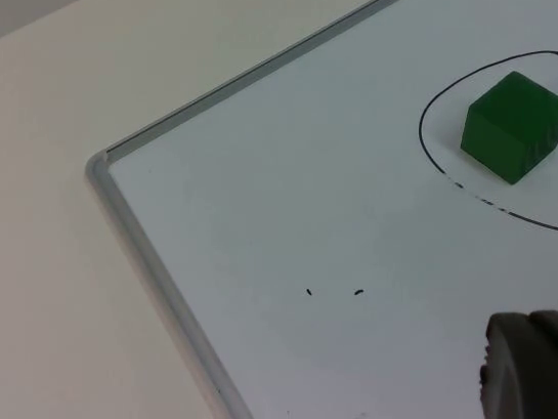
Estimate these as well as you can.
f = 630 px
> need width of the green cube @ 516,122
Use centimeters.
6.7 centimetres.
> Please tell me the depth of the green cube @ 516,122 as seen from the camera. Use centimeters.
42.9 centimetres.
